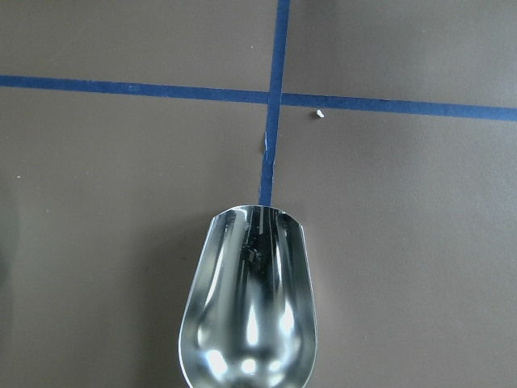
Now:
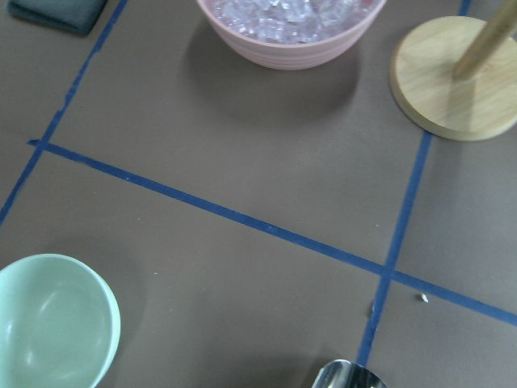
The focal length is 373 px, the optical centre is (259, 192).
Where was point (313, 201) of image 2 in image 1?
[172, 42]
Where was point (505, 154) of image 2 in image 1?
out of view
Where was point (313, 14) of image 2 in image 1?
out of view
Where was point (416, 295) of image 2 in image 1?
[311, 114]
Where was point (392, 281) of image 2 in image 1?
[281, 106]
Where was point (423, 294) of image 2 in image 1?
[318, 110]
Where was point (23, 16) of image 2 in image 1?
out of view
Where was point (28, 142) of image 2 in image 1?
out of view
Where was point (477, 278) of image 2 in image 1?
[376, 74]
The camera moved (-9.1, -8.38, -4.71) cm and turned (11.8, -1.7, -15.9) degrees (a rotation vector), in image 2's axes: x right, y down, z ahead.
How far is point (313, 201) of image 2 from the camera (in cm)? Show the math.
Same point in image 1: (172, 42)
Lens distortion: small
Without the rotation = (172, 42) rotated by (-11.8, 1.7, 15.9) degrees = (220, 110)
Parallax in x = 220 - 313 = -93 px
Pixels from centre = 220 - 259 = -39 px
Depth = (focal length * move right - pixels from centre * move ahead) / parallax = (373 * (-9.1) - (-39) * (-4.71)) / (-93) = (-3394.3 - 183.69) / (-93) = -3577.99 / (-93) = 38.5 cm
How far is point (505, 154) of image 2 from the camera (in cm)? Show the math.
Same point in image 1: out of view, so can't triangulate
Depth by eye: about 38.8 cm
